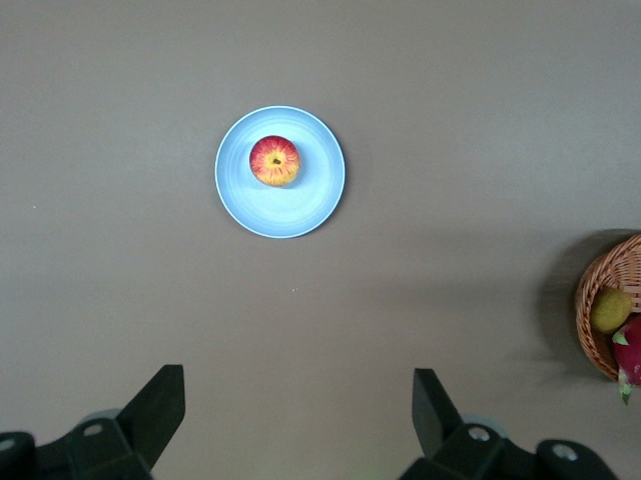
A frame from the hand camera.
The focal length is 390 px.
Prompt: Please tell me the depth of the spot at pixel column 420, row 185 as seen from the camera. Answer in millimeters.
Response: about 610 millimeters

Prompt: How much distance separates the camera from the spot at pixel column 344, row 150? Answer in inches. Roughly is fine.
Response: about 24 inches

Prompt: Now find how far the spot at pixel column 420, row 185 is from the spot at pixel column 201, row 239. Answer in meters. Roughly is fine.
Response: about 0.36 meters

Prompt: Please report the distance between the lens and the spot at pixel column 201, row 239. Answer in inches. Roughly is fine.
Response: about 25 inches

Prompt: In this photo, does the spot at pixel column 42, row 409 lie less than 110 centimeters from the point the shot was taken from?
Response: yes

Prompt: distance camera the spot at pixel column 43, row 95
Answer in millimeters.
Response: about 618 millimeters

